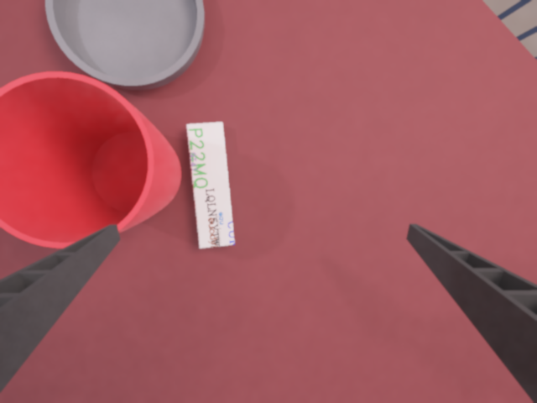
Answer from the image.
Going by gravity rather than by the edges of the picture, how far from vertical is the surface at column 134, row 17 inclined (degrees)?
90°
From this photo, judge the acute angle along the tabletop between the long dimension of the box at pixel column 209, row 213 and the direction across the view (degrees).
85°
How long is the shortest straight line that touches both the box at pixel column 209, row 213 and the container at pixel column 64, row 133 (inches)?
0.3 inches
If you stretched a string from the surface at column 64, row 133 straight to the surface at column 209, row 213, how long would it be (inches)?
4.2 inches
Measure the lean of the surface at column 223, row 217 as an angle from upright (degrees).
90°
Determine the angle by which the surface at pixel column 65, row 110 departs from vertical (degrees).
2°
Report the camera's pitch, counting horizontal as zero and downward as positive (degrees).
83°
